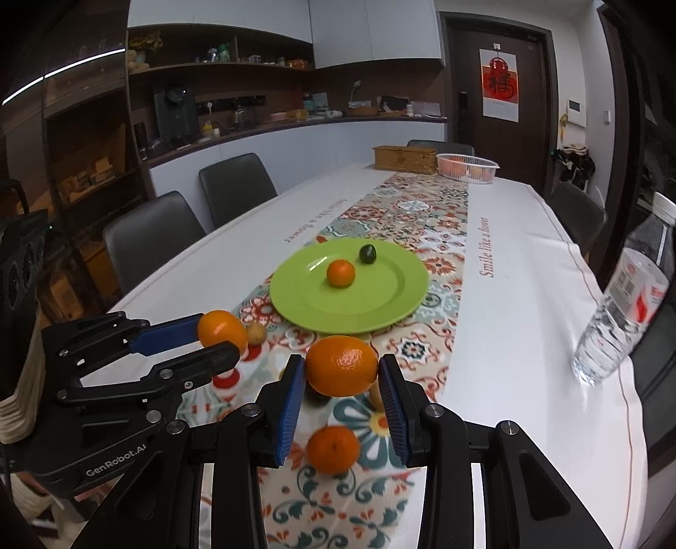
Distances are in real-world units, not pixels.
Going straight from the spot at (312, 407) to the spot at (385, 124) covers eighty inches.
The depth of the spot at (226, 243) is twenty-one inches.
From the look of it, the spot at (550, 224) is twenty-one inches from the camera.
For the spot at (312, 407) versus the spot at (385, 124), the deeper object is the spot at (385, 124).
